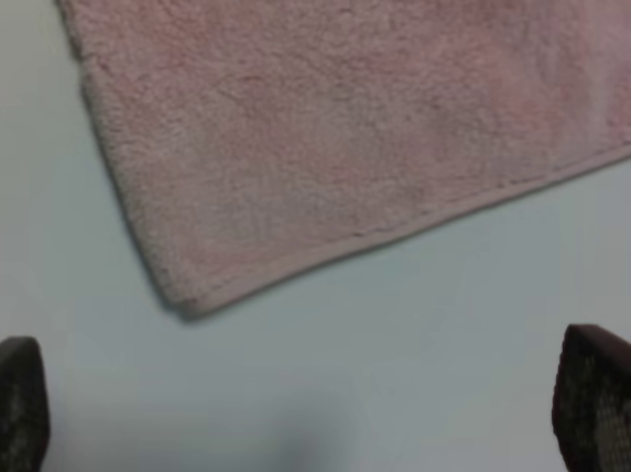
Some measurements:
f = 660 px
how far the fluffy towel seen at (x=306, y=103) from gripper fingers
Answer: about 10.1 centimeters
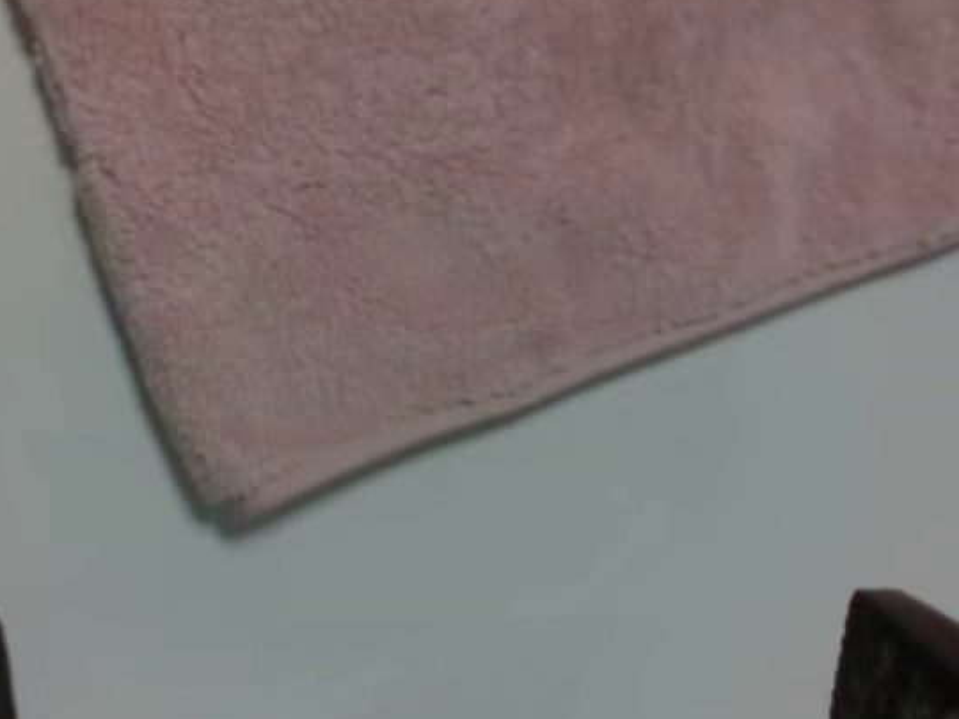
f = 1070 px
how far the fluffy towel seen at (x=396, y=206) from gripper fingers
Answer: about 13.6 centimeters
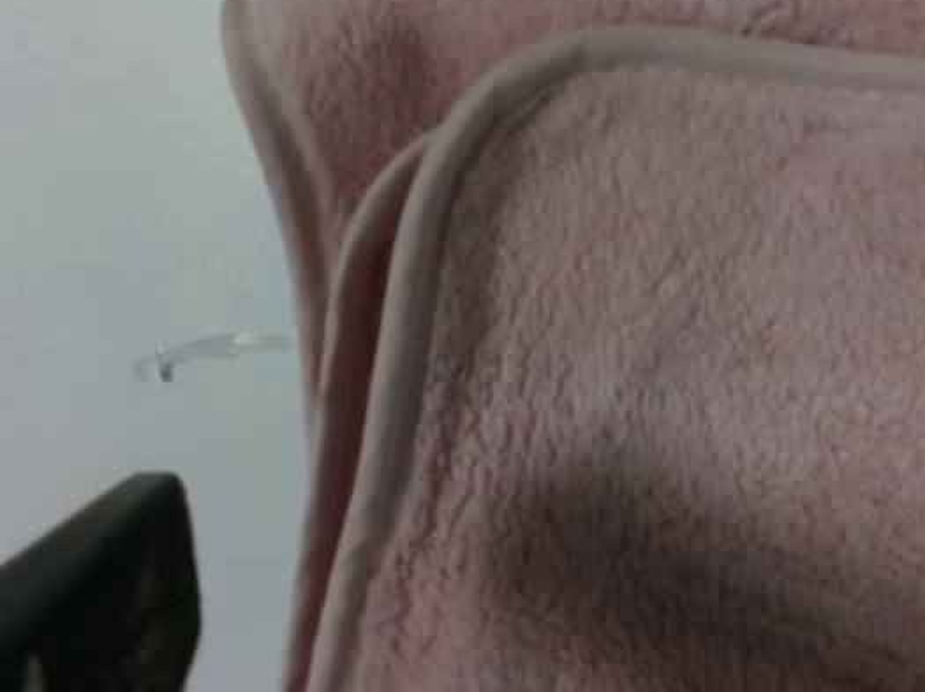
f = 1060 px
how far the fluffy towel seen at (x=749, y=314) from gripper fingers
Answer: about 5.8 centimeters
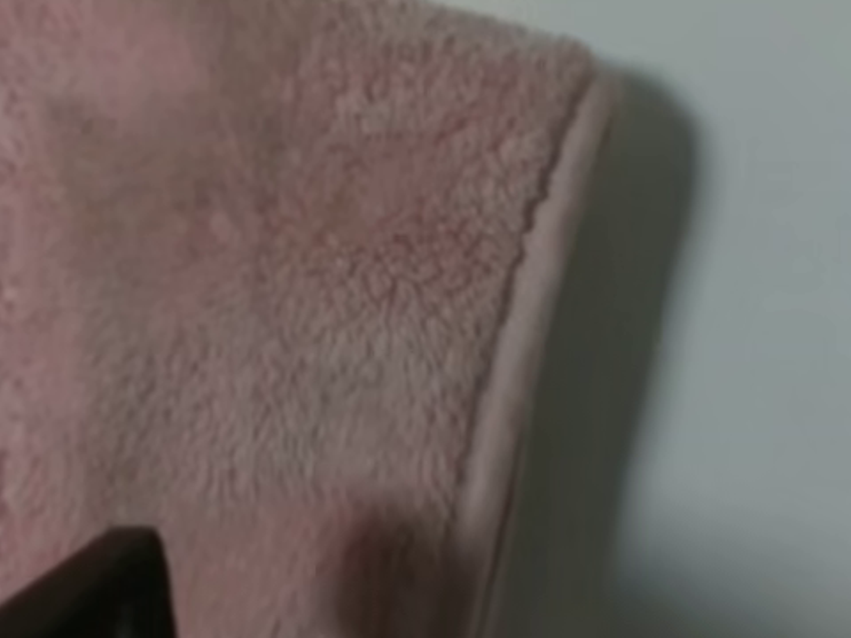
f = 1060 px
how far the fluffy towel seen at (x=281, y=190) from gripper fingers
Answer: about 6.8 centimeters
